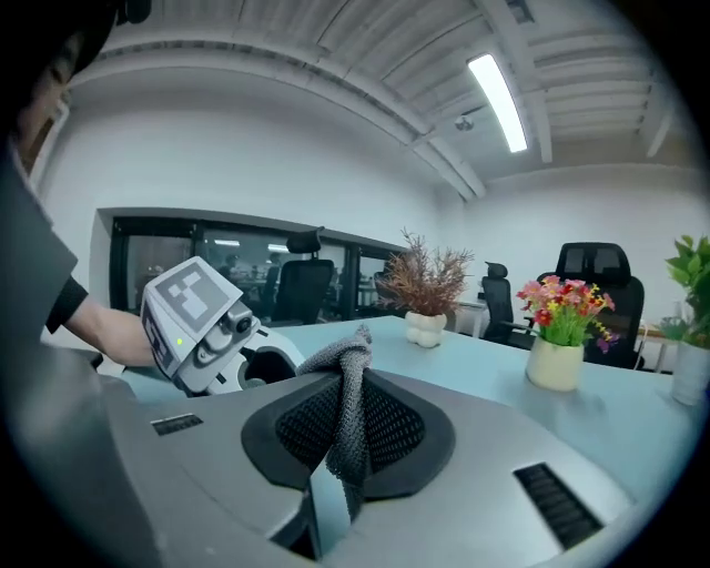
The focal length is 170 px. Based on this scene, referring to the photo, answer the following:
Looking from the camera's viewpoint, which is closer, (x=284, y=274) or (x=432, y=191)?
(x=284, y=274)

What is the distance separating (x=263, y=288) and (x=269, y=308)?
0.753 feet

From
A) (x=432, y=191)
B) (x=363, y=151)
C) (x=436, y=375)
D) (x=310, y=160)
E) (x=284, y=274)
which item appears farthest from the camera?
(x=432, y=191)

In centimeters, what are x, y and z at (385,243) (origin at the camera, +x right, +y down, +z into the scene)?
(42.7, -57.7, 224.6)

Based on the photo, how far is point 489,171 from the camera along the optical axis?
83.79 inches

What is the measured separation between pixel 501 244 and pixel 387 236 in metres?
1.917

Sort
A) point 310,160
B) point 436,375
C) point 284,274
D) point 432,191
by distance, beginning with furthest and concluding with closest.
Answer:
point 432,191
point 310,160
point 284,274
point 436,375

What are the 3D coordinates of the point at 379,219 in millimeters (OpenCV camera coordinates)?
(338, -879, 2121)

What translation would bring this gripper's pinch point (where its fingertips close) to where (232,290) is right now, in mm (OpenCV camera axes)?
(-126, -48, 53)

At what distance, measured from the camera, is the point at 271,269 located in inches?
67.20

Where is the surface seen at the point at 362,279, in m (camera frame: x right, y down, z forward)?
(0.113, -0.093, 2.421)

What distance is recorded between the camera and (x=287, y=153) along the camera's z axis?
4.549 feet

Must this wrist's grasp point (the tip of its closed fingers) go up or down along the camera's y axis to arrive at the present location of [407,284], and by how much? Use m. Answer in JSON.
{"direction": "up", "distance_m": 0.055}

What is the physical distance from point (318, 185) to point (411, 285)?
170.6cm

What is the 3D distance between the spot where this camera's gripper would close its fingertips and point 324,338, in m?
0.376

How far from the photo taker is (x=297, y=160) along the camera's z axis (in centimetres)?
145.4

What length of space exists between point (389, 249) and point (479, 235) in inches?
65.48

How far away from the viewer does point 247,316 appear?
0.530ft

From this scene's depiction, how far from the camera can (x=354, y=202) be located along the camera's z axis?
1.886 metres

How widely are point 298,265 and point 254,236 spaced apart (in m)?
0.809

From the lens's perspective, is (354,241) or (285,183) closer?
(285,183)

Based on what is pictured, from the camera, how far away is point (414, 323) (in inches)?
16.43

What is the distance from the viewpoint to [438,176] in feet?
9.088

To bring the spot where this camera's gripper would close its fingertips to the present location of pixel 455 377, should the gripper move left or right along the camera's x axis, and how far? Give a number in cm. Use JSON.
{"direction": "right", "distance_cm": 19.4}

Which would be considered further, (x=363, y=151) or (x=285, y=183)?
(x=363, y=151)

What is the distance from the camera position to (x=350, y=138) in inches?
67.40

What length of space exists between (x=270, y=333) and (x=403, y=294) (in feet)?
1.074
